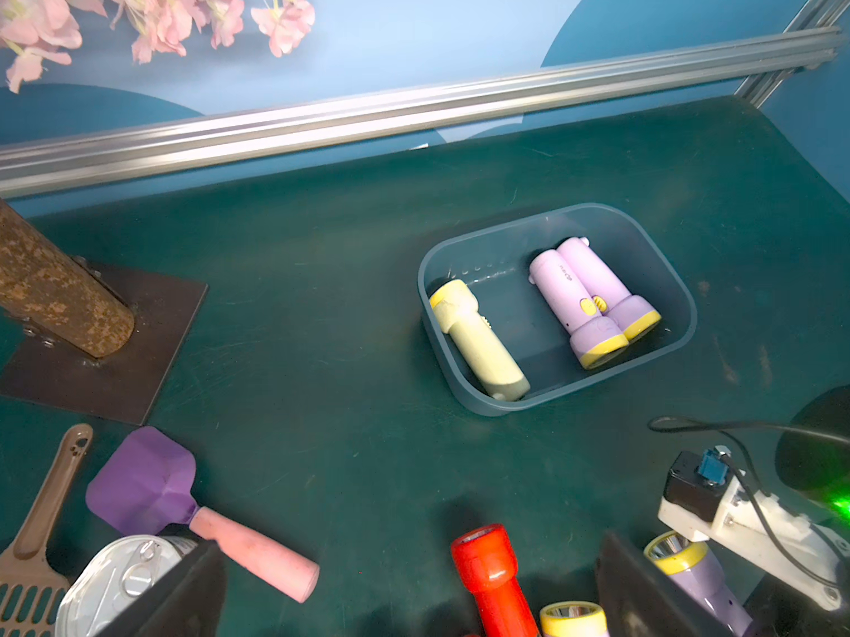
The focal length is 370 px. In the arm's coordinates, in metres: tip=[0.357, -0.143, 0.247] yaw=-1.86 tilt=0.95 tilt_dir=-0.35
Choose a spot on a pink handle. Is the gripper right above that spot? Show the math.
Pink handle: at (251, 553)
Spot straight below the gripper: (386, 535)
Error right in the image ≈ -0.098 m
Error up in the image ≈ -0.011 m
Image right, in the arm's axes = (cos(yaw), sin(yaw)) = (cos(-1.86), sin(-1.86)) = (-0.285, -0.958)
Image up, in the arm's axes = (-sin(yaw), cos(yaw)) = (0.958, -0.285)
Move = error right * image right + error up * image up = -0.098 * (-0.285, -0.958) + (-0.011) * (0.958, -0.285) = (0.017, 0.097) m
Goal = tip + move = (0.357, -0.143) + (0.017, 0.097) = (0.374, -0.046) m
Length of the move = sqrt(0.017^2 + 0.097^2) = 0.098 m
Lined up (within 0.02 m)? 0.098 >= 0.02, so no
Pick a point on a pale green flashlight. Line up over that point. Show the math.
Pale green flashlight: at (477, 339)
Spot straight below the gripper: (386, 535)
Error right in the image ≈ 0.077 m
Error up in the image ≈ 0.145 m
Image right, in the arm's axes = (cos(yaw), sin(yaw)) = (cos(-1.86), sin(-1.86)) = (-0.285, -0.958)
Image up, in the arm's axes = (-sin(yaw), cos(yaw)) = (0.958, -0.285)
Move = error right * image right + error up * image up = 0.077 * (-0.285, -0.958) + 0.145 * (0.958, -0.285) = (0.117, -0.115) m
Goal = tip + move = (0.357, -0.143) + (0.117, -0.115) = (0.474, -0.258) m
Length of the move = sqrt(0.117^2 + (-0.115)^2) = 0.164 m
Lined up already (within 0.02 m)? 0.164 >= 0.02, so no
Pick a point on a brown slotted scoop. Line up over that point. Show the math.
Brown slotted scoop: at (14, 548)
Spot straight below the gripper: (386, 535)
Error right in the image ≈ -0.268 m
Error up in the image ≈ -0.008 m
Image right, in the arm's axes = (cos(yaw), sin(yaw)) = (cos(-1.86), sin(-1.86)) = (-0.285, -0.958)
Image up, in the arm's axes = (-sin(yaw), cos(yaw)) = (0.958, -0.285)
Move = error right * image right + error up * image up = -0.268 * (-0.285, -0.958) + (-0.008) * (0.958, -0.285) = (0.069, 0.259) m
Goal = tip + move = (0.357, -0.143) + (0.069, 0.259) = (0.426, 0.116) m
Length of the move = sqrt(0.069^2 + 0.259^2) = 0.268 m
Lined up already (within 0.02 m)? 0.268 >= 0.02, so no
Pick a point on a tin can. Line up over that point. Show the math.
Tin can: at (124, 576)
Spot straight below the gripper: (386, 535)
Error right in the image ≈ -0.166 m
Error up in the image ≈ -0.021 m
Image right, in the arm's axes = (cos(yaw), sin(yaw)) = (cos(-1.86), sin(-1.86)) = (-0.285, -0.958)
Image up, in the arm's axes = (-sin(yaw), cos(yaw)) = (0.958, -0.285)
Move = error right * image right + error up * image up = -0.166 * (-0.285, -0.958) + (-0.021) * (0.958, -0.285) = (0.027, 0.165) m
Goal = tip + move = (0.357, -0.143) + (0.027, 0.165) = (0.384, 0.022) m
Length of the move = sqrt(0.027^2 + 0.165^2) = 0.167 m
Lined up already (within 0.02 m)? 0.167 >= 0.02, so no
